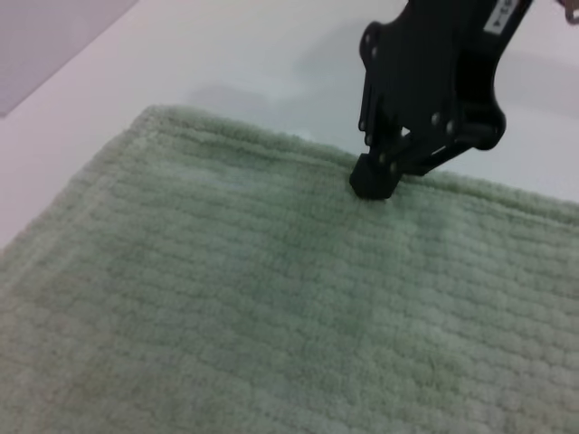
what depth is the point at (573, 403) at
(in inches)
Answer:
8.6 inches.
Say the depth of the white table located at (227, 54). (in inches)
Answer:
15.4 inches.
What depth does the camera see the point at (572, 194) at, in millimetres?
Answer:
296 millimetres.
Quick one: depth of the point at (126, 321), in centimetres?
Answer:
24.5 centimetres.
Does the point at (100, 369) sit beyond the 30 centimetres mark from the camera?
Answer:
Nope.
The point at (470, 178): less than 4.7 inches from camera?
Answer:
Nope.
